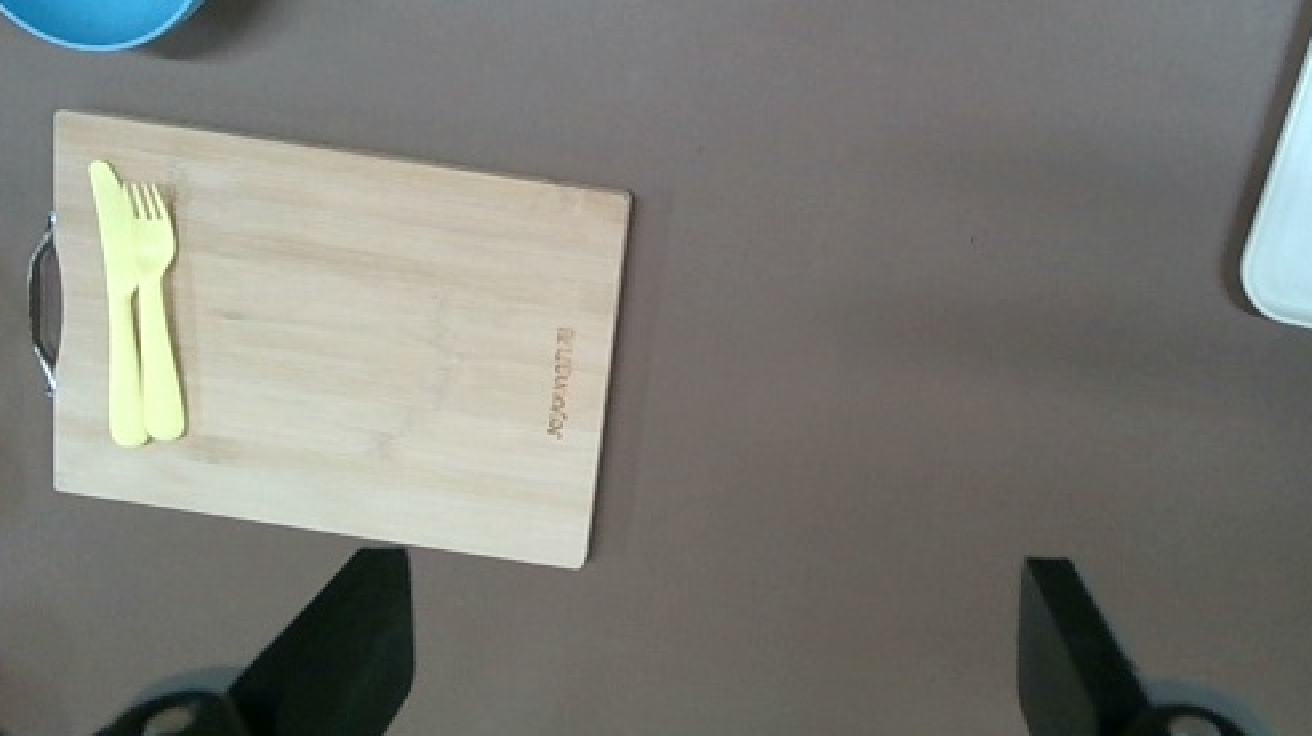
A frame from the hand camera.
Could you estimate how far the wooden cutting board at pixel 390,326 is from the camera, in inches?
23.9 inches.
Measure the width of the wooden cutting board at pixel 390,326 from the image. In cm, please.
32.4 centimeters.
